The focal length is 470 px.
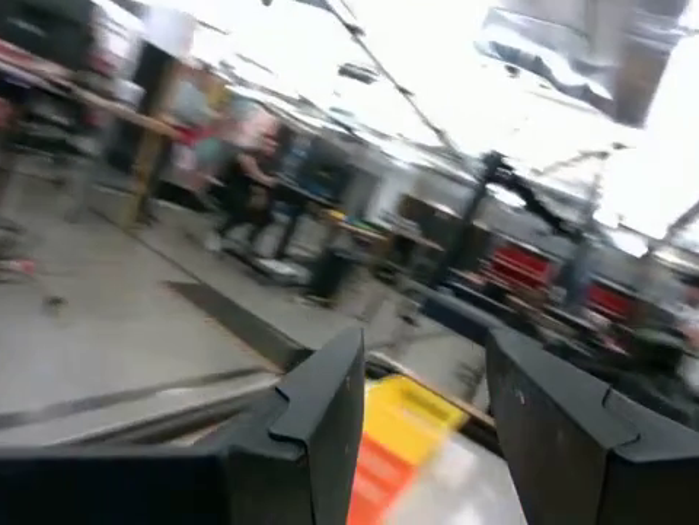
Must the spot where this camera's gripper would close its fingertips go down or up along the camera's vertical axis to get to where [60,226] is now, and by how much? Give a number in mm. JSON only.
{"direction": "up", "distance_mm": 285}

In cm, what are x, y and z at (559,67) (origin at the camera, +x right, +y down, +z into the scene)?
(190.2, -175.9, 413.2)

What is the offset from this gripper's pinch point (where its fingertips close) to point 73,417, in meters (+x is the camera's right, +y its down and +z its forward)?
(-1.011, 0.540, 1.651)

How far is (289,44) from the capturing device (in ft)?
16.47

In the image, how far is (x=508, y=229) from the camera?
201.32 inches

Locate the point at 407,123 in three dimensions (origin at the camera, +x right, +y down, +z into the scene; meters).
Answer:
(0.630, -1.510, 5.109)

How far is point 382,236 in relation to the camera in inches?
217.58

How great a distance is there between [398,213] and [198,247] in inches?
86.82

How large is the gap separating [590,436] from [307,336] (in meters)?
3.68

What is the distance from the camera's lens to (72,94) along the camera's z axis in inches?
116.08

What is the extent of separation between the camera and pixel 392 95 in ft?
16.50

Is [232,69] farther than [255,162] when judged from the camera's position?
Yes

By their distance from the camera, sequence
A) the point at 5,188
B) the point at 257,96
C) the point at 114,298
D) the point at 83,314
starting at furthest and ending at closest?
the point at 257,96
the point at 5,188
the point at 114,298
the point at 83,314

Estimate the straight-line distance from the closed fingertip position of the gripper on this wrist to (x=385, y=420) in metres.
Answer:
0.50

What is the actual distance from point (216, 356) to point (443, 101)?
140.42 inches

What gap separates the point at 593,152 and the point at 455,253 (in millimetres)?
4108

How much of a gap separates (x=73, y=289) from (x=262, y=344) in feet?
3.70

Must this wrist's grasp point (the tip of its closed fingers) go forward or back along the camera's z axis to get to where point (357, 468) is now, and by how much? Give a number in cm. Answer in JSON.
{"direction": "forward", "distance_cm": 36.6}

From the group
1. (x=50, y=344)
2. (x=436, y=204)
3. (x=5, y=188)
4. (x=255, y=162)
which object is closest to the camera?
(x=50, y=344)

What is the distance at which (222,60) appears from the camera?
5082 millimetres

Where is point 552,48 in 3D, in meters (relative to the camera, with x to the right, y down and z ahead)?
(1.796, -1.887, 4.045)

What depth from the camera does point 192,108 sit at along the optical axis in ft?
14.48

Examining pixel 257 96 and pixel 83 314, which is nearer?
pixel 83 314

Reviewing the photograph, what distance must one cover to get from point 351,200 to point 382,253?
759mm

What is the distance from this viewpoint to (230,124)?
14.981 feet

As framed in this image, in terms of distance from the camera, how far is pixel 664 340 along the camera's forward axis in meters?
0.60

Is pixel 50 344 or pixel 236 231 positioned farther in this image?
pixel 236 231
